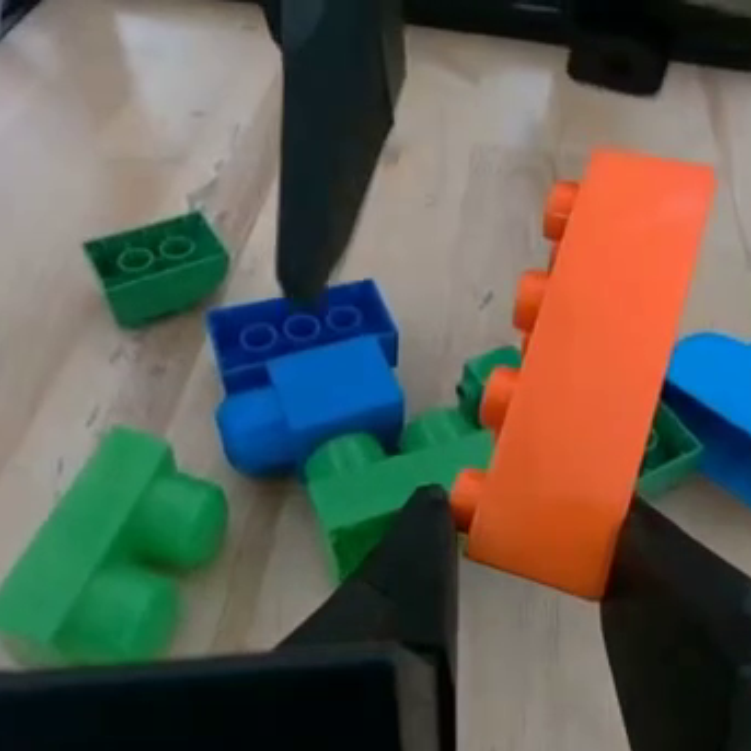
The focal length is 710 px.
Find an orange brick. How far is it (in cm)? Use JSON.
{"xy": [594, 375], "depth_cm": 9.7}
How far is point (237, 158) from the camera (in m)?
0.351
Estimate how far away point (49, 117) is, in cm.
35.8
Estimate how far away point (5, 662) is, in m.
0.195
